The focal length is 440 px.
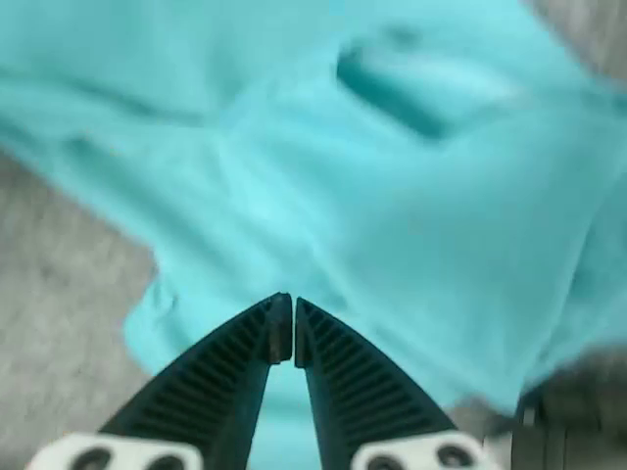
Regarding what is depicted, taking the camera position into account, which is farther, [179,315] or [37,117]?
[179,315]

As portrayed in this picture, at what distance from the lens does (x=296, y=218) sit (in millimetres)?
171

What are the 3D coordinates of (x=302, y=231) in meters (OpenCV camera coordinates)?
(-0.008, -0.002, 0.173)

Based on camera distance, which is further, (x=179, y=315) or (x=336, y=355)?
(x=179, y=315)

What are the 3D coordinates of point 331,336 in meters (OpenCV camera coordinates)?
(0.002, 0.026, 0.113)

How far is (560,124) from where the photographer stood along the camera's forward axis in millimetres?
152

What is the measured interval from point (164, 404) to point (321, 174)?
102 mm

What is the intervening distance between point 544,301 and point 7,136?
20.6 cm

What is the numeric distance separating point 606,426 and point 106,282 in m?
0.206

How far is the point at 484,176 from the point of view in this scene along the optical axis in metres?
0.159

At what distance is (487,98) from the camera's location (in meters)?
0.154

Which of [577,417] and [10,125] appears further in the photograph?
[577,417]

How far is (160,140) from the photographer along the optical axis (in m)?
0.159

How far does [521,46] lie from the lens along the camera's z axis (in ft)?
0.469

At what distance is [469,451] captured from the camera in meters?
0.073

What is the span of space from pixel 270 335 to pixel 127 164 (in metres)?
0.090

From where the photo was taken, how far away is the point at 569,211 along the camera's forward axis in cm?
15.8

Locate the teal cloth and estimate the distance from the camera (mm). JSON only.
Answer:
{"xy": [392, 196], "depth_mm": 166}
